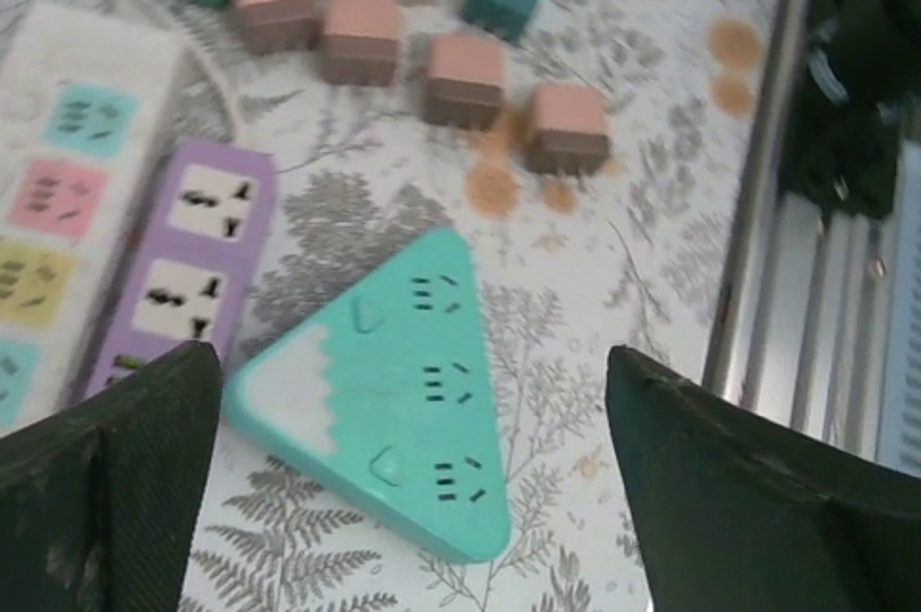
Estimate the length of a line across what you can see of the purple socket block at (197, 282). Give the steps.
Real size ≈ 5.2 cm
Edge pixels: (133, 260), (245, 300)
Size in the image = √((245 - 133)² + (300 - 260)²) = 119 px
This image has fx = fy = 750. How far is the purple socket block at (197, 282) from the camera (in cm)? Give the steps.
Depth = focal length × real size / size in the image = 750 × 5.2 / 119 = 32.8 cm
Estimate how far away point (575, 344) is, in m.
0.384
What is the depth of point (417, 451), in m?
0.315
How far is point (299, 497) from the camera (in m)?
0.335
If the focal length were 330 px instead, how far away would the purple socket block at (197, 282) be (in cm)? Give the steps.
Depth = focal length × real size / size in the image = 330 × 5.2 / 119 = 14.4 cm
